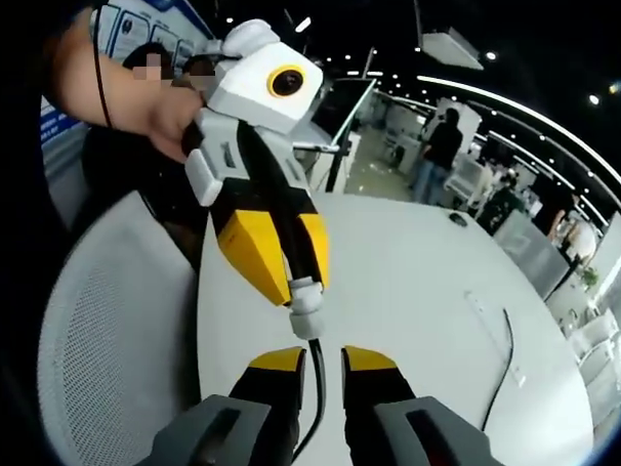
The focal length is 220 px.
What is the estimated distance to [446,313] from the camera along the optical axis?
37.5 centimetres

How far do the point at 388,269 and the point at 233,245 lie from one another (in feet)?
1.368

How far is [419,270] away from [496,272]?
1.397 ft

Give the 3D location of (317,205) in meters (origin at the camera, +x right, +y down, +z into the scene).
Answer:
(0.019, -0.077, 0.603)

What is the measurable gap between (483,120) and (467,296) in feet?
18.647

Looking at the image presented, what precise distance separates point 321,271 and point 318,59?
5359mm

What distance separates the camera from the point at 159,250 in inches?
10.86

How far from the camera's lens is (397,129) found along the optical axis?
4398mm

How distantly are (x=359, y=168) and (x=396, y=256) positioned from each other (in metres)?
3.310

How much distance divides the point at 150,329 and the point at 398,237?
59.6cm

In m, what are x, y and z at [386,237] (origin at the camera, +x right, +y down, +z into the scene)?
(0.205, 0.010, 0.558)

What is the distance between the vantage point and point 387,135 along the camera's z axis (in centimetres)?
420.8

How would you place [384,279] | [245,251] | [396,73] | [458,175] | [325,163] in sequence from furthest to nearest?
1. [396,73]
2. [458,175]
3. [325,163]
4. [384,279]
5. [245,251]

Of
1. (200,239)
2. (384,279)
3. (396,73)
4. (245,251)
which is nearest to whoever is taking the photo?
(245,251)

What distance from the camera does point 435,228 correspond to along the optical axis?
2.245ft

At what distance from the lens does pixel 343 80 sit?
63.3 cm

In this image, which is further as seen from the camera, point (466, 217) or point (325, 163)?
point (325, 163)

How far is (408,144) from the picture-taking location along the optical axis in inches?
144.48

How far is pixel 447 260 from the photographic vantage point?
0.540 m

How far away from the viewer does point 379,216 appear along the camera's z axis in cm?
64.3

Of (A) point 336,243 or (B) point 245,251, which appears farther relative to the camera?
(A) point 336,243

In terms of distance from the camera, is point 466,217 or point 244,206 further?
point 466,217

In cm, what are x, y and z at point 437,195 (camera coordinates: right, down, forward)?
(175.3, -54.6, 262.4)
